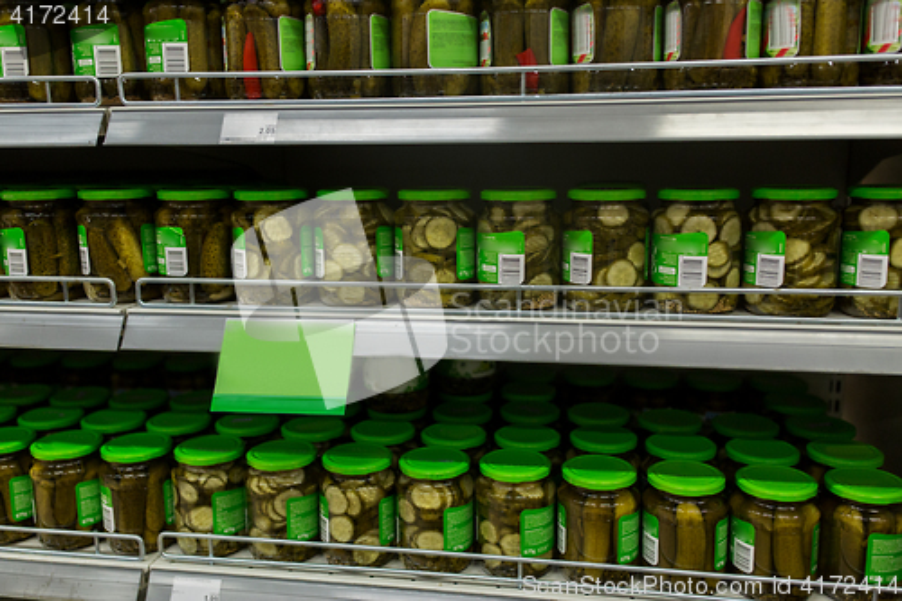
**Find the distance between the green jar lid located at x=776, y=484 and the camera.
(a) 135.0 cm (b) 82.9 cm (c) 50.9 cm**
(b)

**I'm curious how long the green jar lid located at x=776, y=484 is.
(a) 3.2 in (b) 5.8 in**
(a)

